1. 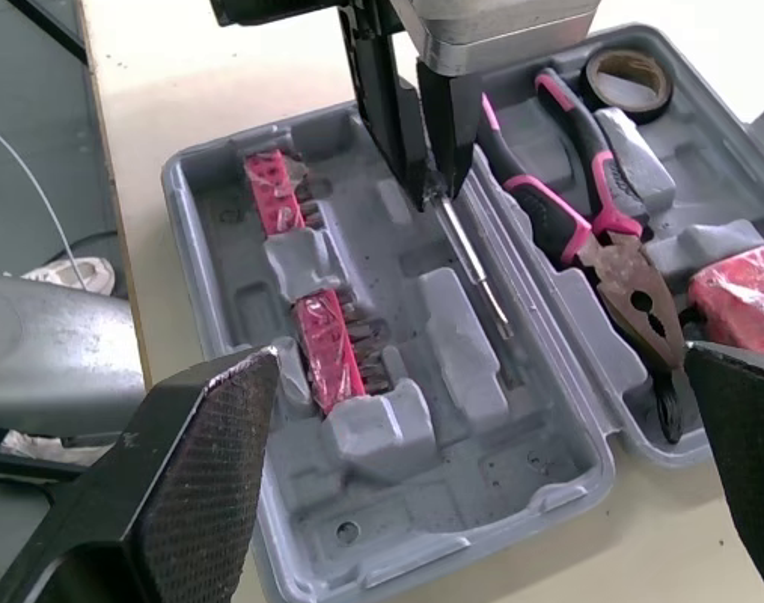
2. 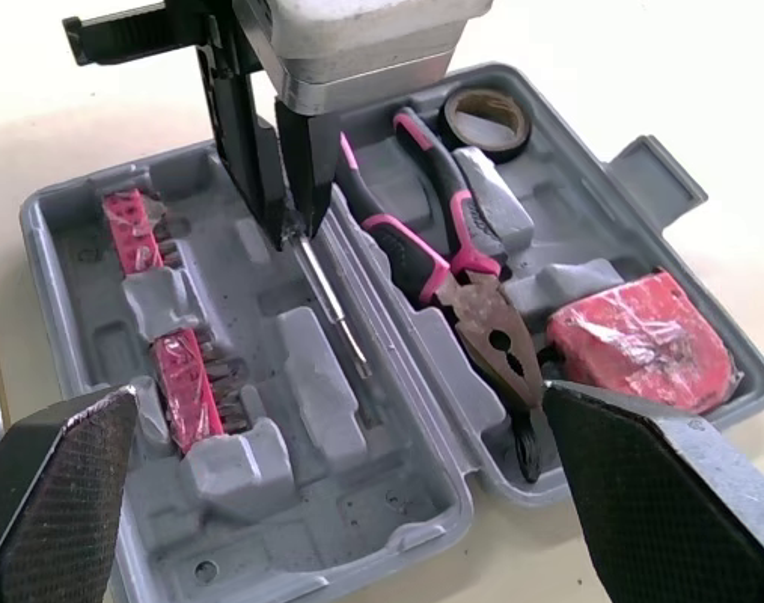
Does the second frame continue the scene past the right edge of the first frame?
Yes.
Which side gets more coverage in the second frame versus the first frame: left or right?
Right.
